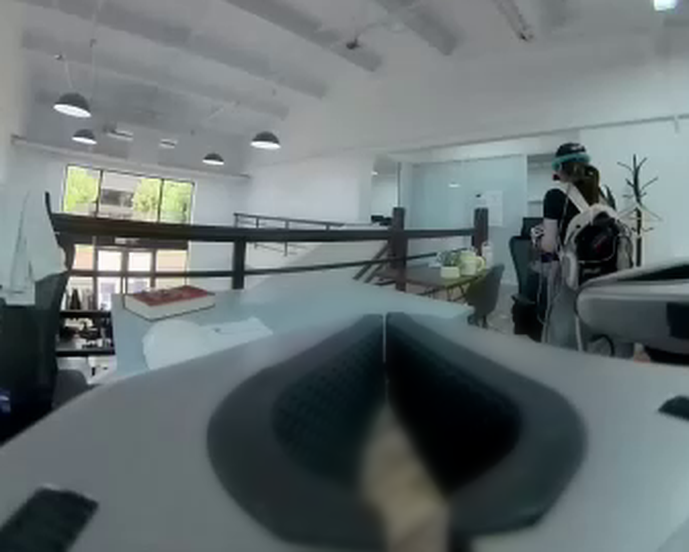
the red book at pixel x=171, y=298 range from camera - 103 cm.
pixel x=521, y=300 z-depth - 197 cm.
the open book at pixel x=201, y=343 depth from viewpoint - 82 cm.
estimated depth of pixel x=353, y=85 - 491 cm.
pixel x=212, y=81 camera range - 470 cm.
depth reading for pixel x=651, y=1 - 141 cm.
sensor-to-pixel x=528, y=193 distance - 505 cm.
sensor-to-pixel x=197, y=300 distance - 110 cm.
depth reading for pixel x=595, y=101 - 251 cm.
